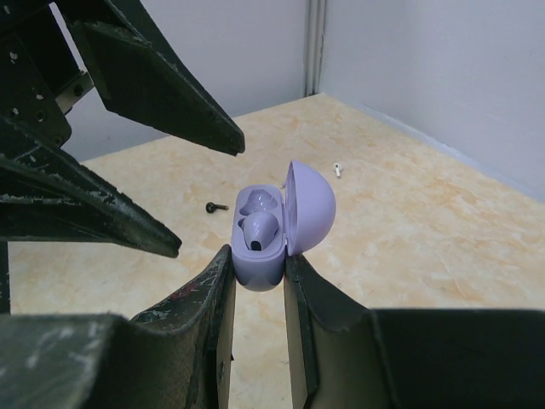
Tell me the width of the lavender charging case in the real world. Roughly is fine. 46 millimeters
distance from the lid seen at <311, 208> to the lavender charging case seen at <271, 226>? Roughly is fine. 17 millimeters
